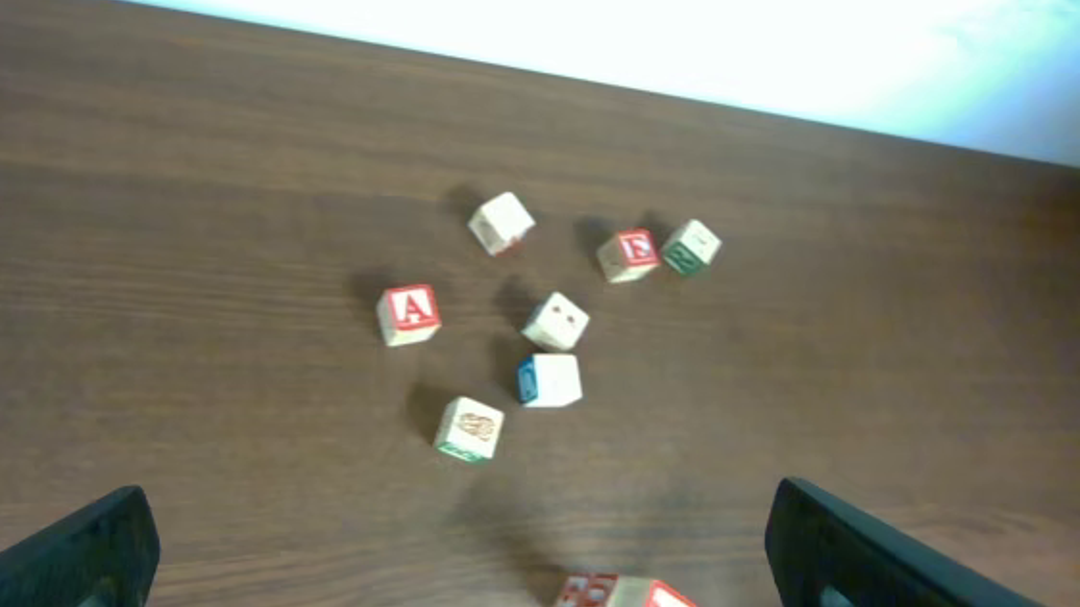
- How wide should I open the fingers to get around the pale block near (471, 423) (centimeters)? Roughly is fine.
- around 4 cm
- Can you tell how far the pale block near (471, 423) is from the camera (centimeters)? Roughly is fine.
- around 39 cm
